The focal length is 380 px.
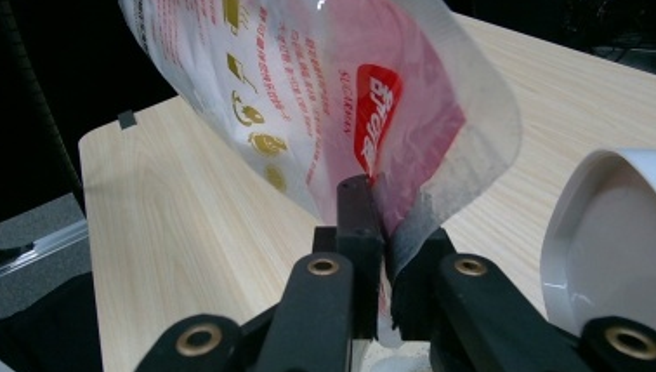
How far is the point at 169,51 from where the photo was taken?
18.1 centimetres

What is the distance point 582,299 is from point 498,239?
16.7 centimetres

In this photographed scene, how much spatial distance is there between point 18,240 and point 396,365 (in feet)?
4.920

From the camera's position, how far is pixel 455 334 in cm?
6.7

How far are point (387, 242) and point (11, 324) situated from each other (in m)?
0.461

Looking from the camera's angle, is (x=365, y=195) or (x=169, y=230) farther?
(x=169, y=230)

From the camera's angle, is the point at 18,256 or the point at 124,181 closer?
the point at 124,181

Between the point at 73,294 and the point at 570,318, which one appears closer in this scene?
the point at 570,318

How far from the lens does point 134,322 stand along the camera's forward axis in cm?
29.5

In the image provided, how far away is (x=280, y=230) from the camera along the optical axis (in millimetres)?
337

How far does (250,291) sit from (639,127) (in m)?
0.389

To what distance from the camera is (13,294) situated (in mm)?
1133

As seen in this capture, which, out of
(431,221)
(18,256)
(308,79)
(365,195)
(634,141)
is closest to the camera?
(431,221)

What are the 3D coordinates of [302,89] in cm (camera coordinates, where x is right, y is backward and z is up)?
(-0.8, -12.5, 3.2)

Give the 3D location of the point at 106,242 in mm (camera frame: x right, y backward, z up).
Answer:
(-210, -365, -54)

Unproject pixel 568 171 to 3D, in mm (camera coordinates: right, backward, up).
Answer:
(214, -326, 13)

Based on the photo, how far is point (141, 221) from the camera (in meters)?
0.378

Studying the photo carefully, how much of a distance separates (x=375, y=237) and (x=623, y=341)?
0.043 m

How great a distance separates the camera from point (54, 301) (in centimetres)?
41.2

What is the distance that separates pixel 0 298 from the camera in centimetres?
112.9

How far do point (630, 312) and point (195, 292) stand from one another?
283 millimetres

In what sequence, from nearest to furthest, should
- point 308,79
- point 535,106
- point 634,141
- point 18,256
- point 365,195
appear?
point 365,195, point 308,79, point 634,141, point 535,106, point 18,256

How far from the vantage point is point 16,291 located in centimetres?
114.1
